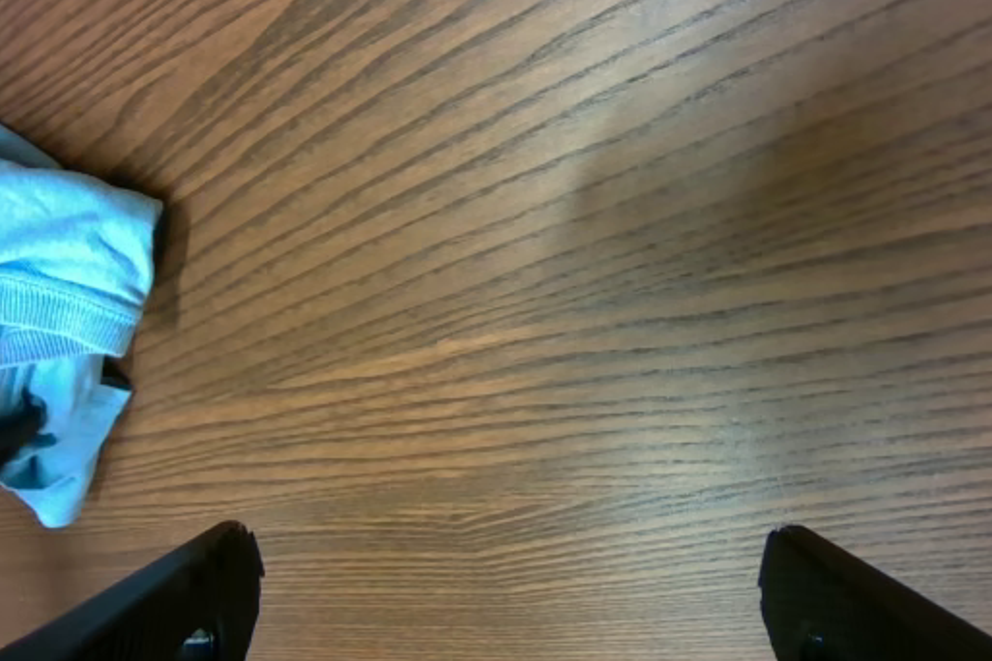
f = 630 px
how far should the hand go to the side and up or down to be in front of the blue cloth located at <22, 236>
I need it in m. 0.176 m left / 0.008 m up
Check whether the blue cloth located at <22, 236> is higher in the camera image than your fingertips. yes
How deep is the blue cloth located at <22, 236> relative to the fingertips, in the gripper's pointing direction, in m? 0.144 m
